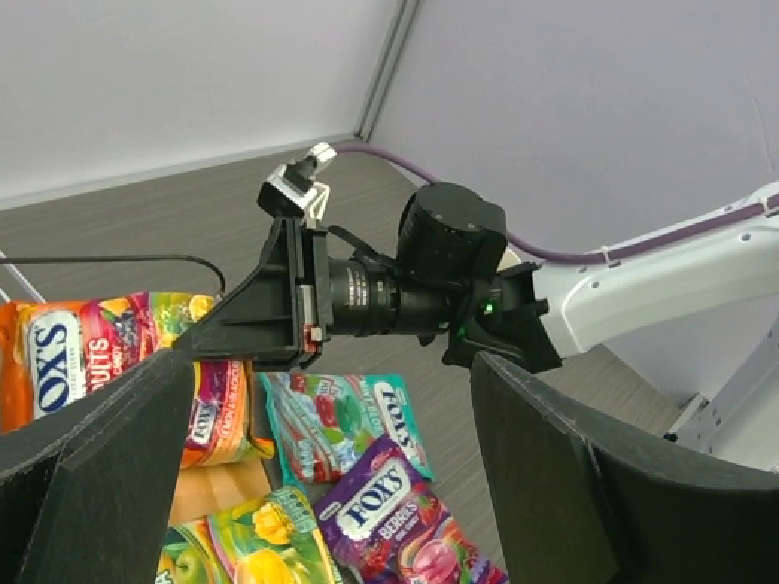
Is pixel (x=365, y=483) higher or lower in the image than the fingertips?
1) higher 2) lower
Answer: 2
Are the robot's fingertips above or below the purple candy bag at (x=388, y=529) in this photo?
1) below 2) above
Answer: 2
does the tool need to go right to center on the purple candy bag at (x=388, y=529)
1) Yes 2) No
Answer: 1
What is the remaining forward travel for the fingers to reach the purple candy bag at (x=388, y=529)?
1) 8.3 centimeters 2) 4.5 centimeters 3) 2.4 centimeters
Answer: 1
